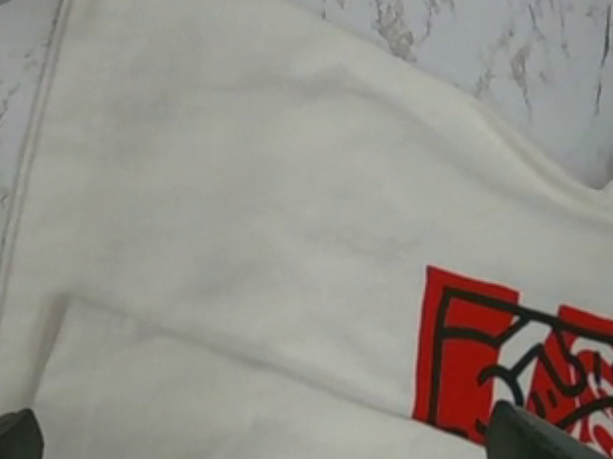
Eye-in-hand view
Query: Given 32 cm, is the surface at (528, 74) nearer the camera than that?
Result: No.
Query: hey which is further back, the surface at (14, 456) or the surface at (486, 310)
Result: surface at (486, 310)
Query: Tell me whether the surface at (602, 114) is closer to the camera than the surface at (560, 458).
Result: No.
Query: Taking 100 cm as the threshold, is the surface at (448, 16) beyond it from the camera?
Result: No.
